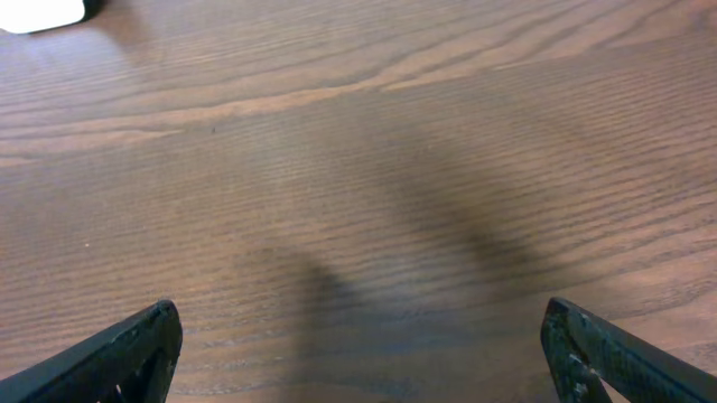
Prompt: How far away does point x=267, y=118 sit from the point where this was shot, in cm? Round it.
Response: ~25 cm

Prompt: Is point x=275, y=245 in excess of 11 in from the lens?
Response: nope

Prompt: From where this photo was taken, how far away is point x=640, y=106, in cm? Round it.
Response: ~21 cm

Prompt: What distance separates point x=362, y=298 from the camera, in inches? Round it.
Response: ~7 in

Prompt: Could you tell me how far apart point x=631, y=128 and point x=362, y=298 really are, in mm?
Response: ~179 mm

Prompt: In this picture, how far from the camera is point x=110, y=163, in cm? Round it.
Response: ~24 cm

